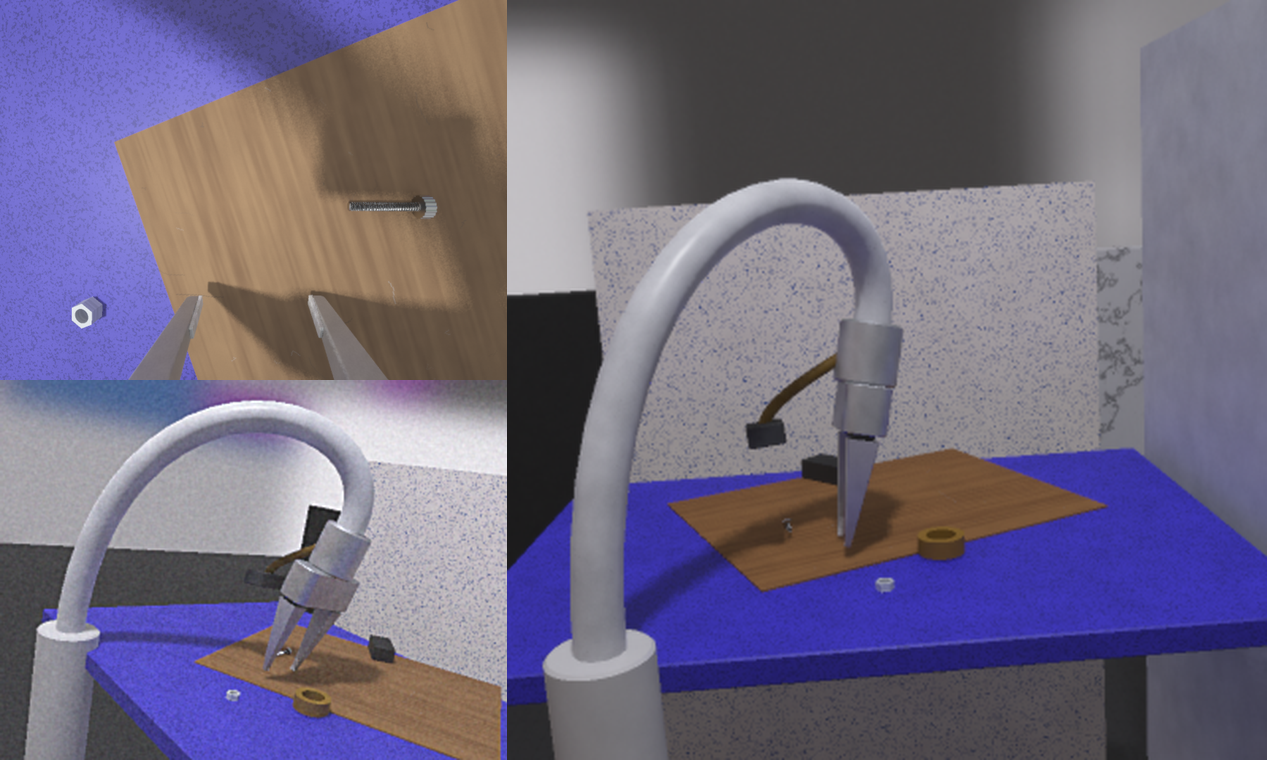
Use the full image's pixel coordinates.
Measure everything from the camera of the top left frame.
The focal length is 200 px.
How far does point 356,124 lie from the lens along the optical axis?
10.9cm

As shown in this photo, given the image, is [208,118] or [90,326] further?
[90,326]

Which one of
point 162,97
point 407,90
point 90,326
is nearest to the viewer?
point 407,90

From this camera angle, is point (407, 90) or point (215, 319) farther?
point (215, 319)

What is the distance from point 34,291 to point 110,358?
0.08m

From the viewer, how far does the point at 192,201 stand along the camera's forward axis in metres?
0.13

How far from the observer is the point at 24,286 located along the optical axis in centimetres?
15.5

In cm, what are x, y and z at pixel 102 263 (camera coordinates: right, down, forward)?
(-10.8, 5.3, 14.3)

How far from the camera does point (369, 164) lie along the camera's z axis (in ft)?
0.36

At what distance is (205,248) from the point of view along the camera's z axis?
0.420ft

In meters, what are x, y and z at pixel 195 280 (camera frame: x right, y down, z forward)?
(-0.039, 0.059, 0.131)

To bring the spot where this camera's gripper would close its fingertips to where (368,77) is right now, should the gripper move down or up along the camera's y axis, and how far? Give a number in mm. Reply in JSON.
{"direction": "up", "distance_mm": 124}

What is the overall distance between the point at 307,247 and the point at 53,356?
216 mm

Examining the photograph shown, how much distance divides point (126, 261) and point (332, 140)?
6.16 inches

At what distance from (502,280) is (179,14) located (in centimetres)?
23.4

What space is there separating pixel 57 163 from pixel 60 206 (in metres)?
0.03

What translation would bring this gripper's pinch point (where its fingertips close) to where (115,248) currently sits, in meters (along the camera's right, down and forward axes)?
(-0.099, -0.023, 0.024)

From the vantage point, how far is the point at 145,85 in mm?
127

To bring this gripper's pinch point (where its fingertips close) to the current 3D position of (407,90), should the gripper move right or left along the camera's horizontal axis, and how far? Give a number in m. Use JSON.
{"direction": "right", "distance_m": 0.079}

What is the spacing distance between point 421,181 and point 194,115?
0.13 metres

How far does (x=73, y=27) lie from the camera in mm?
131

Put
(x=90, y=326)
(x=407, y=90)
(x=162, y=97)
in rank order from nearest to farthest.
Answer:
(x=407, y=90)
(x=162, y=97)
(x=90, y=326)

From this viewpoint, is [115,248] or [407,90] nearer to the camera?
[407,90]

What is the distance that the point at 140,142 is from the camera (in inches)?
5.04

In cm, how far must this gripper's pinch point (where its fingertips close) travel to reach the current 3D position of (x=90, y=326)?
13.3

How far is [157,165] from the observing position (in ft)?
0.42

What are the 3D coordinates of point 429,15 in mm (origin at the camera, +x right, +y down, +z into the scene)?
(88, -87, 100)
